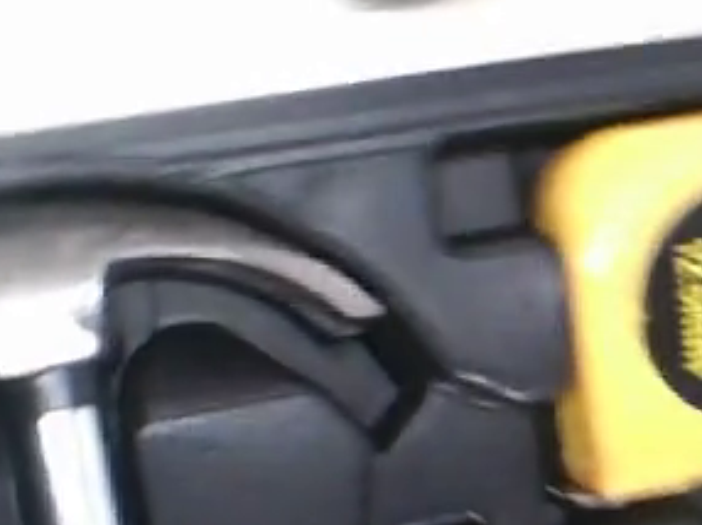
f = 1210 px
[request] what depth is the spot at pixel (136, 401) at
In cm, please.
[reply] 17.9 cm
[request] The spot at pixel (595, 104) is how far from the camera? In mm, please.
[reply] 188 mm
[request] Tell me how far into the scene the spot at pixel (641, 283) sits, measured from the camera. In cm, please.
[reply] 18.5 cm
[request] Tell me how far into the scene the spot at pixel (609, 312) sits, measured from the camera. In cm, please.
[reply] 18.4 cm
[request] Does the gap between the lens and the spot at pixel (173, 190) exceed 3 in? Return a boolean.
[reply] true
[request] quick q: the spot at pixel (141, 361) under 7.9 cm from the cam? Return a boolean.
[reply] false
